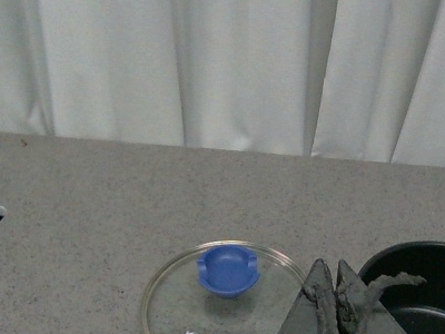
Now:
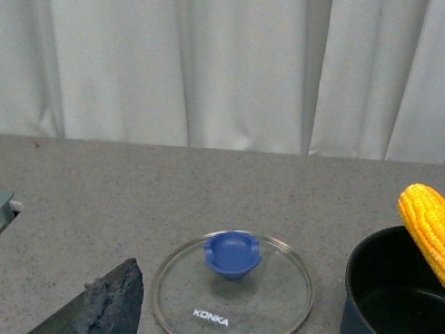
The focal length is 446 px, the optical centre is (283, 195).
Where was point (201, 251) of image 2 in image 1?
[195, 264]
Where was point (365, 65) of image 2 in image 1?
[373, 62]
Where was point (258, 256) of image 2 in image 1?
[256, 273]
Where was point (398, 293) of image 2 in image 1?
[407, 312]
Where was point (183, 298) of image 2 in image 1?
[174, 317]
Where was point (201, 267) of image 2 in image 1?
[195, 282]
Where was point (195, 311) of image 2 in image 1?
[186, 333]
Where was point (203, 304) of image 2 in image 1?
[195, 323]
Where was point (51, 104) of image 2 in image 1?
[40, 100]
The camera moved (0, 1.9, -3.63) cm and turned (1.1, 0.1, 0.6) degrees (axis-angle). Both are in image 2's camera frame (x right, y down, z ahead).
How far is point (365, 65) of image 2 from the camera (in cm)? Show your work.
In image 1: (373, 62)
Lens distortion: small
With the camera's turn undone = (373, 62) rotated by (-1.1, -0.1, -0.6) degrees = (370, 70)
Disparity in x = 370 - 365 = 5 px, too small to triangulate
Estimated depth ≈ 63.4 cm
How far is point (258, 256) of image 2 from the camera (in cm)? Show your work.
In image 1: (256, 273)
Lens distortion: small
With the camera's turn undone = (256, 273) rotated by (-1.1, -0.1, -0.6) degrees = (256, 282)
Disparity in y = 282 - 256 = 26 px
Pixels from centre = 282 - 195 = 87 px
Depth = (focal length × move down - pixels from centre × move ahead) / disparity = (446 × 1.9 - 87 × (-3.63)) / 26 = (847.4 - (-315.81)) / 26 = 1163.21 / 26 = 44.7 cm
